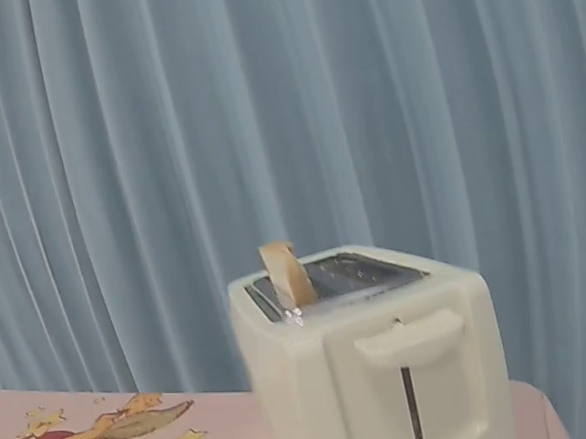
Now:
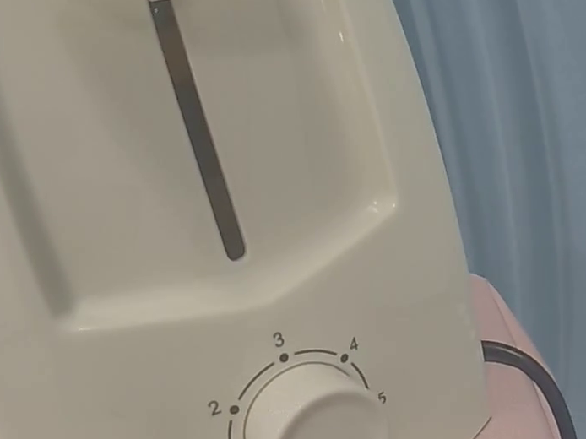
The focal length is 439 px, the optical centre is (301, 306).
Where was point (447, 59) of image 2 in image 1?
[529, 150]
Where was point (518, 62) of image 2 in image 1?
out of view
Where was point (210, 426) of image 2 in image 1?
out of view
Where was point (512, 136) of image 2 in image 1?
[583, 220]
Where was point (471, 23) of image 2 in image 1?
[552, 119]
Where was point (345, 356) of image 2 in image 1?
out of view
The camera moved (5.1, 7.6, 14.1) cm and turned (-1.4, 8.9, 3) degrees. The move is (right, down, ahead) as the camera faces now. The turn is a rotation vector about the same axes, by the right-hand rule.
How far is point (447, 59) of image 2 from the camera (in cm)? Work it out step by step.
In image 1: (529, 150)
Lens distortion: too large to triangulate
Depth by eye ≈ 62.9 cm
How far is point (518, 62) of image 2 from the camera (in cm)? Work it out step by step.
In image 1: out of view, so can't triangulate
Depth by eye ≈ 59.9 cm
